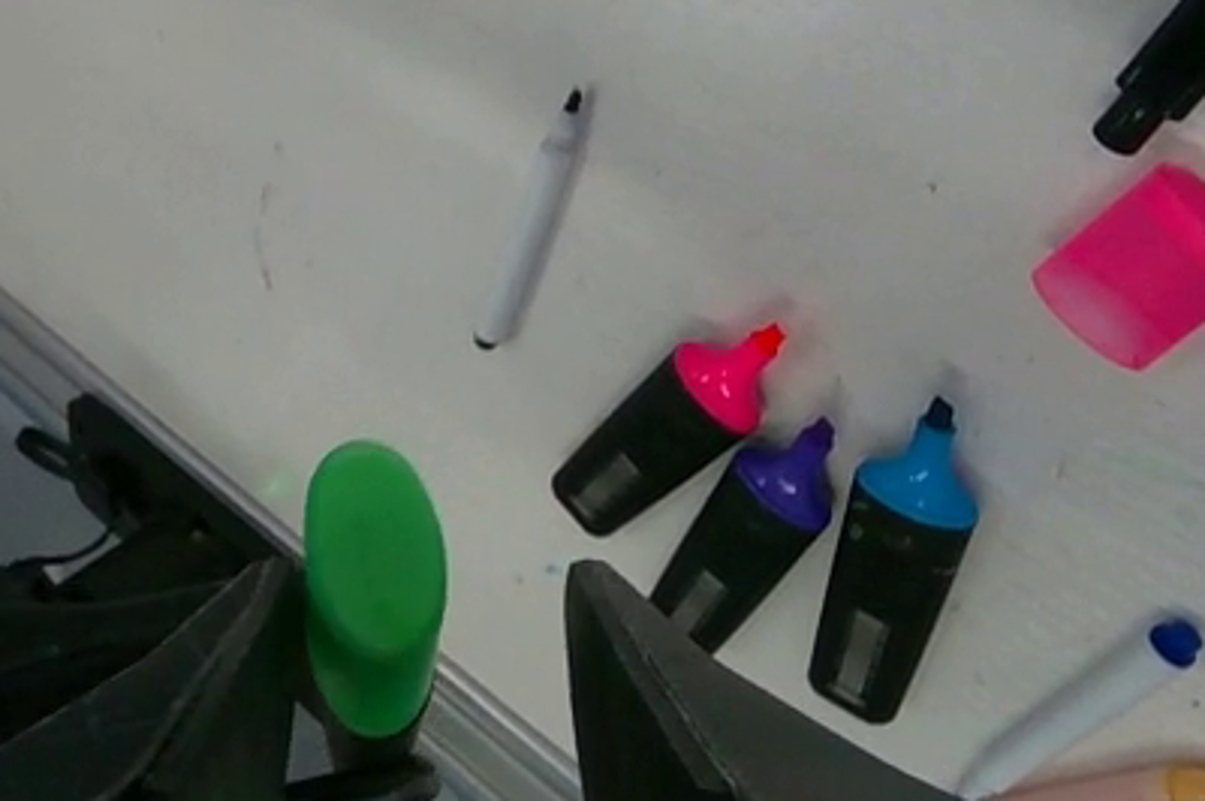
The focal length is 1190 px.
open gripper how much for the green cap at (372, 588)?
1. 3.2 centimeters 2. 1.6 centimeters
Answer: 2. 1.6 centimeters
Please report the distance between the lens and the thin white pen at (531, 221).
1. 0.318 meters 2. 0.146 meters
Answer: 1. 0.318 meters
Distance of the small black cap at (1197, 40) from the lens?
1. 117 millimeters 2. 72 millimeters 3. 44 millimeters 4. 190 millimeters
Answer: 4. 190 millimeters
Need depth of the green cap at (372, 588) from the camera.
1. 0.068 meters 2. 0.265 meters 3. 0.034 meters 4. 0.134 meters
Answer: 4. 0.134 meters
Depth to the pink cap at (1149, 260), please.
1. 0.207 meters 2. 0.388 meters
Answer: 1. 0.207 meters
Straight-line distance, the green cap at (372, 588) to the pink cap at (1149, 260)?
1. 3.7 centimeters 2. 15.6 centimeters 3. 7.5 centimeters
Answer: 2. 15.6 centimeters
